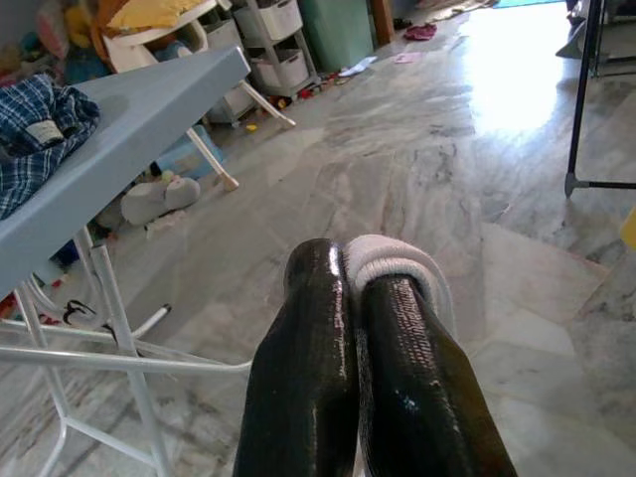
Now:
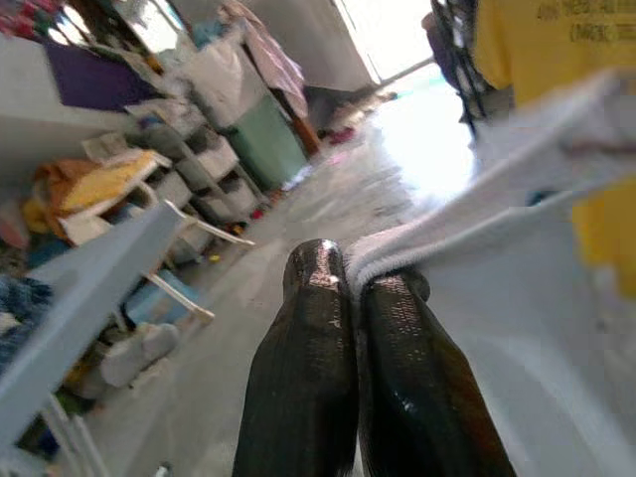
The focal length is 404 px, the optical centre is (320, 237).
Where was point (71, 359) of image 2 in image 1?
[112, 190]
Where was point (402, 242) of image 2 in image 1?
moved
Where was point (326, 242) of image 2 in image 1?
moved
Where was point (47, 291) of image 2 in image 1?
[94, 111]
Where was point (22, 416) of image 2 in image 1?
[59, 234]
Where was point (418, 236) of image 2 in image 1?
moved
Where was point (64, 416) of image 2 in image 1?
[90, 241]
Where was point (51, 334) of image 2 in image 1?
[95, 158]
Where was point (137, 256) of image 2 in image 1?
[194, 101]
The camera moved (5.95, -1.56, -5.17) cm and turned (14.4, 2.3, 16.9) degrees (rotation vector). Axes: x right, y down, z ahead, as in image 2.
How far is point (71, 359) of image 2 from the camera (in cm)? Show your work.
Same point in image 1: (112, 190)
Lens distortion: small
With the camera's turn undone = (112, 190) rotated by (-14.4, -2.3, -16.9) degrees = (97, 359)
Disparity in x = 97 - 71 = 26 px
Pixels from centre = 97 - 320 = -223 px
Depth = (focal length × move right - pixels from centre × move ahead) / disparity = (404 × 5.95 - (-223) × (-5.17)) / 26 = (2403.8 - 1152.91) / 26 = 1250.89 / 26 = 48.1 cm
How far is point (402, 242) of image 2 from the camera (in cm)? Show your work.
Same point in image 1: it moved, so can't triangulate
Depth ≈ 8.6 cm
